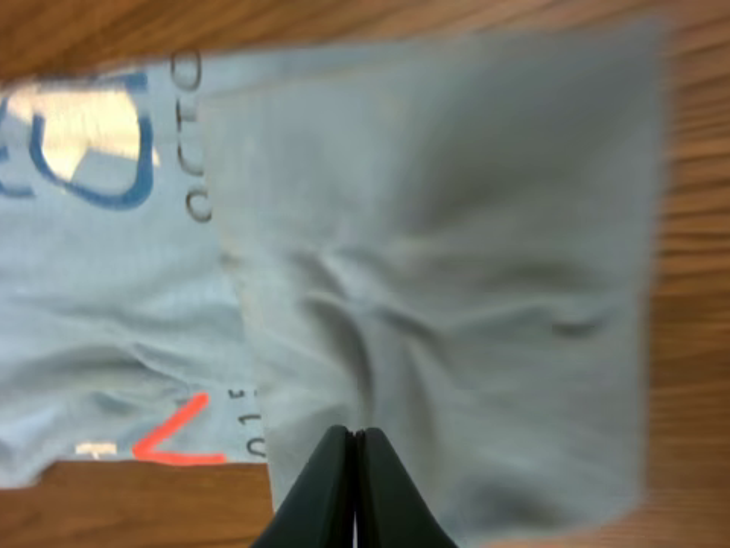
**Question:** Camera distance of the surface at 244,81? [cm]
**Answer:** 19.2 centimetres

**Question:** Who is nearer to the camera, the surface at 262,519 or the surface at 365,89?
**Answer:** the surface at 365,89

**Question:** how far is it the surface at 262,519 to the surface at 244,81
[cm]
**Answer:** 21.6 centimetres

**Question:** How far is the surface at 609,437 from me, looking through this camera? [cm]
**Answer:** 19.6 centimetres

